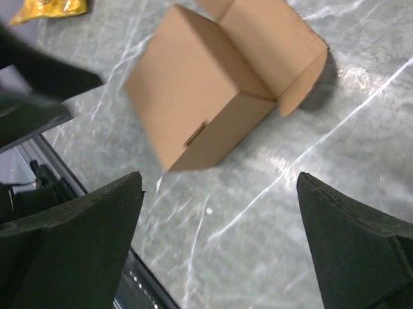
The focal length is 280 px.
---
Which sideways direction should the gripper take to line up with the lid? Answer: right
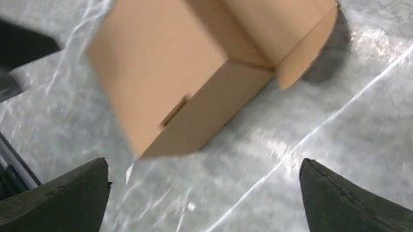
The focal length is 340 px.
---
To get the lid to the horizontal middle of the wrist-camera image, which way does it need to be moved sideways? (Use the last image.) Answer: left
